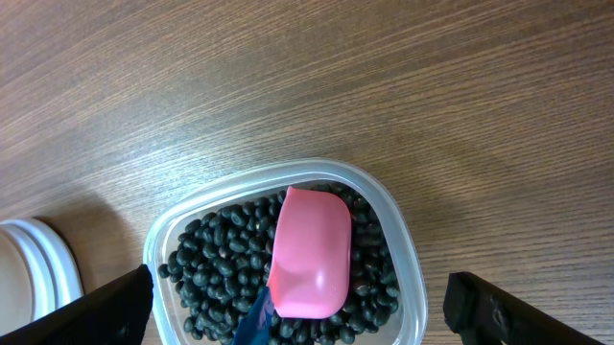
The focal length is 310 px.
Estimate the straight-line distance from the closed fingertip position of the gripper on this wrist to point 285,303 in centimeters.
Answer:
7.0

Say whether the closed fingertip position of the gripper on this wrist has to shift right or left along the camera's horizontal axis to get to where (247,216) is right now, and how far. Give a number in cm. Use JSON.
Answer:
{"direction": "left", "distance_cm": 3.6}

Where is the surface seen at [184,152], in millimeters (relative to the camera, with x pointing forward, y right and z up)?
(274, -105, 17)

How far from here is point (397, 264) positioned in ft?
0.474

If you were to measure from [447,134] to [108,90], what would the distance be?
12.12 inches

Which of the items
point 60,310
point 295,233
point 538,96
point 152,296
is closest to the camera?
point 60,310

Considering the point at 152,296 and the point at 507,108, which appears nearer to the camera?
the point at 152,296

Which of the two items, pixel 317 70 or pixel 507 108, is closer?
pixel 507 108

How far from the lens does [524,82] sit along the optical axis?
0.185 m

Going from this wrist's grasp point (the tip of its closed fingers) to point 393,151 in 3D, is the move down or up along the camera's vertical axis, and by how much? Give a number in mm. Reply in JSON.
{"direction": "up", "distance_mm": 48}

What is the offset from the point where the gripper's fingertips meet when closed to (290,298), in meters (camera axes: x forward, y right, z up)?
(0.061, -0.007, -0.029)

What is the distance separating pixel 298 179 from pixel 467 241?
12.1cm

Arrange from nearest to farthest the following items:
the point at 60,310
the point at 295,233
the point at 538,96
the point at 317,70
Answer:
1. the point at 60,310
2. the point at 295,233
3. the point at 538,96
4. the point at 317,70

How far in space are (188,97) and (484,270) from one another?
0.262 meters

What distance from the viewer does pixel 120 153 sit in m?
0.301

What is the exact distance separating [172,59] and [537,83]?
276 millimetres

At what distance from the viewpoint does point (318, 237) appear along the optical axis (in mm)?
162

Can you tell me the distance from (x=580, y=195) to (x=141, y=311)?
22.7 cm

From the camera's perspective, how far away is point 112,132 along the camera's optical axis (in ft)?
0.997

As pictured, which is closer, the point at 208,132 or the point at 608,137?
the point at 608,137

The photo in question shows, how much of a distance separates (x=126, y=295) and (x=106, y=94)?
0.290m

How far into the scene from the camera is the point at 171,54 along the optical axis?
275 mm

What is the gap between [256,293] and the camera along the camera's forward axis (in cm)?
18.9

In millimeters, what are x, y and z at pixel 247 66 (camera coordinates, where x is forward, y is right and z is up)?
(249, -45, 84)

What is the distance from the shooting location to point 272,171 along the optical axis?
0.165 metres

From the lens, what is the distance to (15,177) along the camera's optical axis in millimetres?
360

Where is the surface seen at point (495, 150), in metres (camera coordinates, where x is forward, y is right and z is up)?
(0.192, 0.119, 0.013)
